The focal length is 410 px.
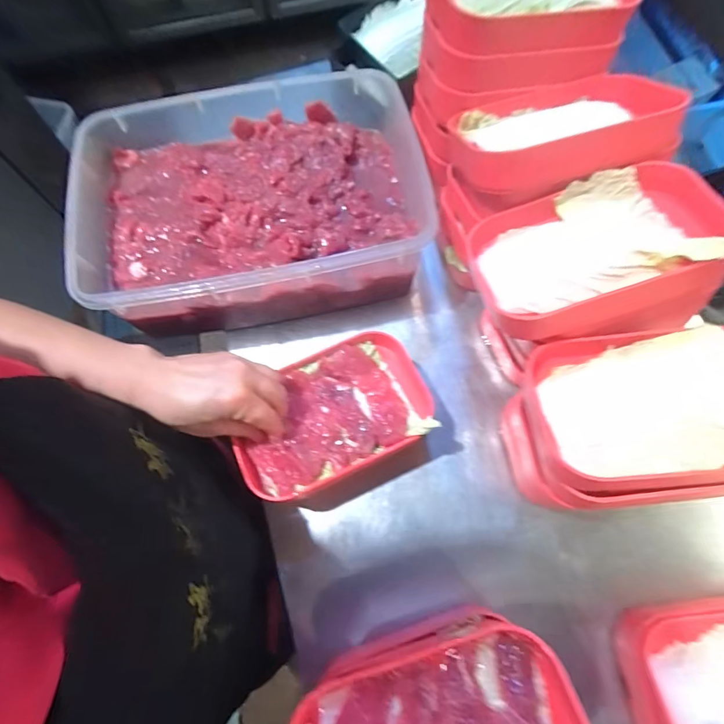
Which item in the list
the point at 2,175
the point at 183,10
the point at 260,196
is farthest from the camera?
the point at 183,10

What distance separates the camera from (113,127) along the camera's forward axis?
47.7cm

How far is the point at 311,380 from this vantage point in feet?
1.380

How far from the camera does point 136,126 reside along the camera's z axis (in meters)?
0.490

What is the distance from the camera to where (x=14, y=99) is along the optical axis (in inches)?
41.37

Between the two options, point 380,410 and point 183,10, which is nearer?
point 380,410

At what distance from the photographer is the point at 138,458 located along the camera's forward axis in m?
0.282

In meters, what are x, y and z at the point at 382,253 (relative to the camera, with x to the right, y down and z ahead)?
(0.019, -0.105, 0.397)

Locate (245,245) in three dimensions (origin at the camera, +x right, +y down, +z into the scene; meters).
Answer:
(-0.130, -0.130, 0.459)

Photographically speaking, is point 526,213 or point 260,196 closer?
point 526,213

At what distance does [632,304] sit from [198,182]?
0.465 meters

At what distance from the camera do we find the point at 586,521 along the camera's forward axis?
16.69 inches

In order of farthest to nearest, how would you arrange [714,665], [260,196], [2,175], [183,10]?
[183,10] → [2,175] → [260,196] → [714,665]

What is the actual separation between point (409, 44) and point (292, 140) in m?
0.186

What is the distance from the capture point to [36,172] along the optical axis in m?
1.108

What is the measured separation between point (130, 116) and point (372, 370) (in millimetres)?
403

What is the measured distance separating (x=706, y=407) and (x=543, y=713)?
0.810 feet

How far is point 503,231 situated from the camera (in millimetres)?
387

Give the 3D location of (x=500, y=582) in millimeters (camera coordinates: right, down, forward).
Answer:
(137, 218, 408)

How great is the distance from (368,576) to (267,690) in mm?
831

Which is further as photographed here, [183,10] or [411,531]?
[183,10]

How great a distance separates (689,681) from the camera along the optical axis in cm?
33.9

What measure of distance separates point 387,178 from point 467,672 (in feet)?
1.642
